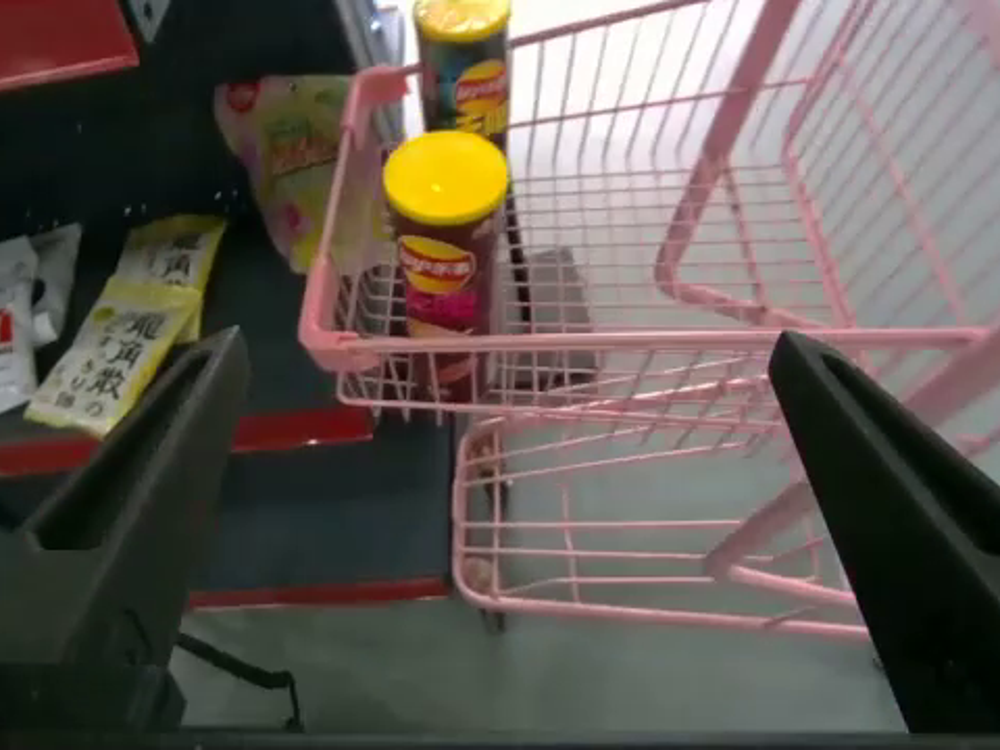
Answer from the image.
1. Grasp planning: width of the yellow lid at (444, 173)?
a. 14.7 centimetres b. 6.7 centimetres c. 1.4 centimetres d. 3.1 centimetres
b
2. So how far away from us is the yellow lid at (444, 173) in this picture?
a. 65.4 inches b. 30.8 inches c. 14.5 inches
c
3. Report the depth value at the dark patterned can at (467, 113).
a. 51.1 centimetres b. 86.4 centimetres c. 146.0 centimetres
a
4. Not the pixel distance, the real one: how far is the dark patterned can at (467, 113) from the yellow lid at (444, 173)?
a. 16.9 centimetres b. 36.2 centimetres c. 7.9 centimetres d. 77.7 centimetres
a
